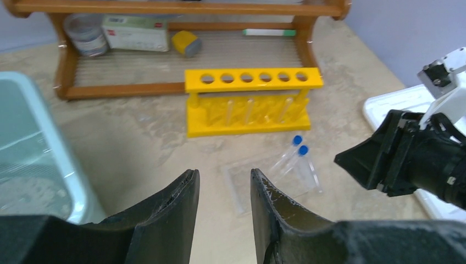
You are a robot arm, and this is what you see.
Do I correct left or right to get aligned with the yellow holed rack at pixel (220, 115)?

left

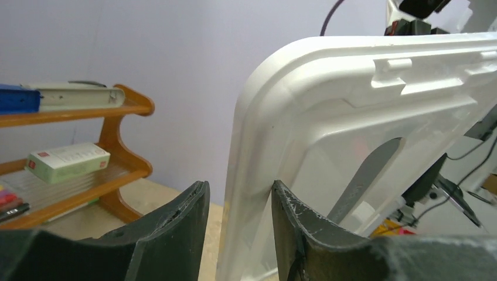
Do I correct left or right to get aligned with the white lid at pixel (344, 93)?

right

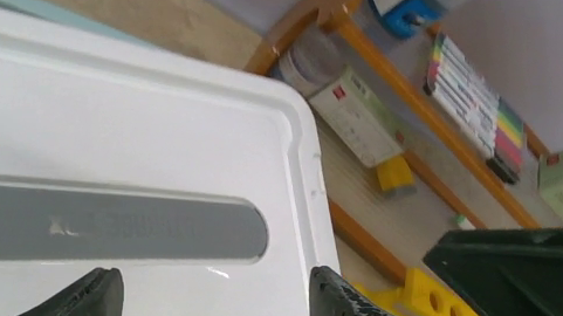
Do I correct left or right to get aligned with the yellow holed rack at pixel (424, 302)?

right

